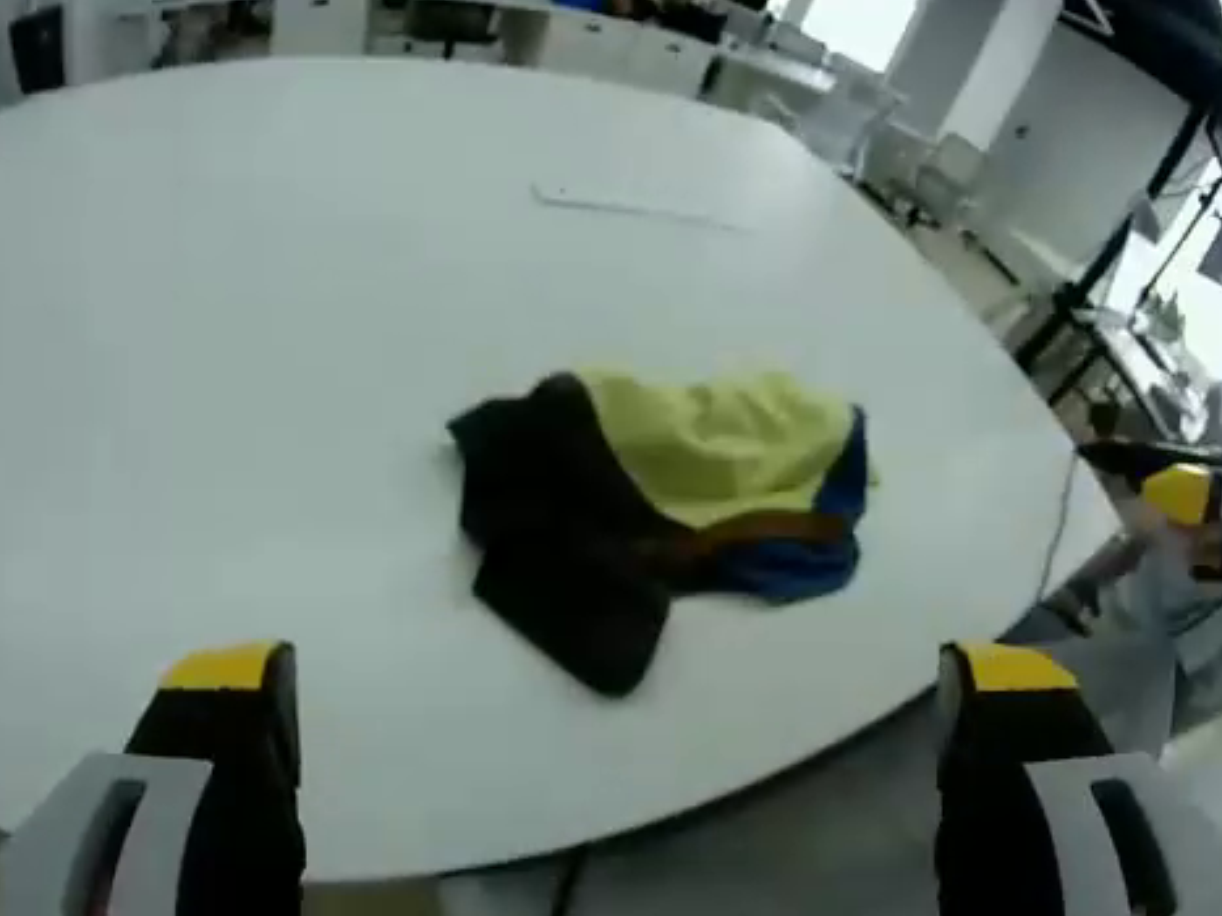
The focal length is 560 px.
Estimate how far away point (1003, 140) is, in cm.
378.1
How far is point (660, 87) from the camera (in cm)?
229.1
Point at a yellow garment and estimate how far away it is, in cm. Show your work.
Position in the image: (723, 448)
Edge pixels: (712, 522), (714, 383)
Size in the image = sqrt((714 - 712)^2 + (522 - 383)^2) = 139 px
True size ≈ 8.6 cm
Distance from the camera = focal length * true size / size in the image = 560 * 8.6 / 139 = 34.6 cm
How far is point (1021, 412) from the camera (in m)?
0.64
